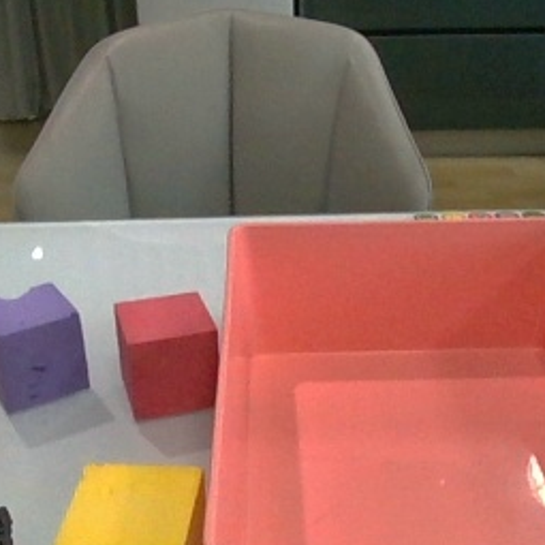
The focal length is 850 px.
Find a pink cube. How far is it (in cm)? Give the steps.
Pixel: (167, 334)
Edge pixels: (162, 298), (177, 412)
Span in pixels = √((177 − 162)² + (412 − 298)²) = 115 px
Real span ≈ 7.8 cm
Distance from the camera = focal length × real span / span in pixels = 850 × 7.8 / 115 = 57.7 cm
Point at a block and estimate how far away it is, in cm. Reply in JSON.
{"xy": [129, 541], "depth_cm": 37.8}
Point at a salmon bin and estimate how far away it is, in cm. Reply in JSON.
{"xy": [481, 458], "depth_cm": 52.6}
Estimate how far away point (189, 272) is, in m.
0.773
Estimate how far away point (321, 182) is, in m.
1.040
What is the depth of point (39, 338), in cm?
56.5
